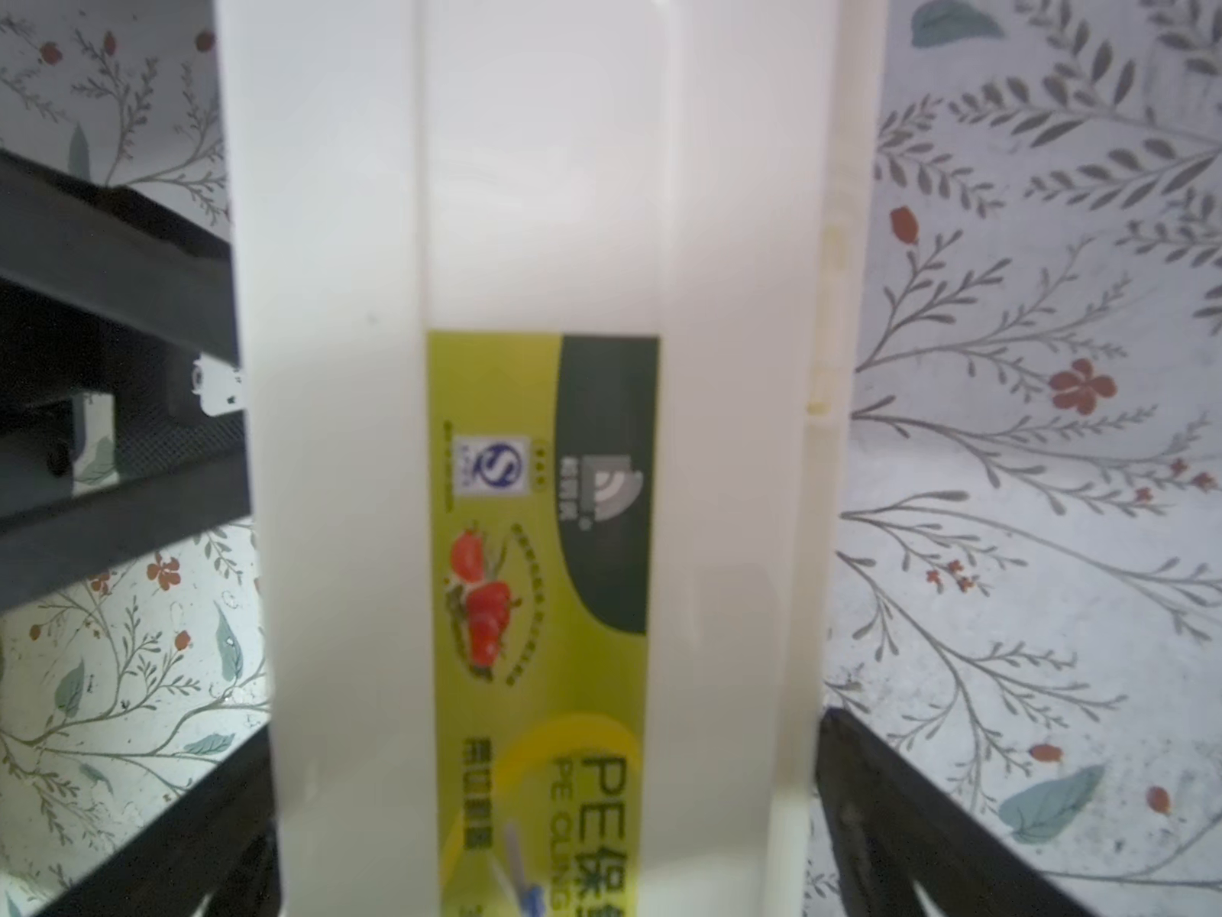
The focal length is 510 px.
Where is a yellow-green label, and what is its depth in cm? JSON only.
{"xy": [543, 406], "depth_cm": 6.7}
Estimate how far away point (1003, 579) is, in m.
0.152
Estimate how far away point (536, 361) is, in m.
0.065
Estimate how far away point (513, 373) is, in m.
0.065
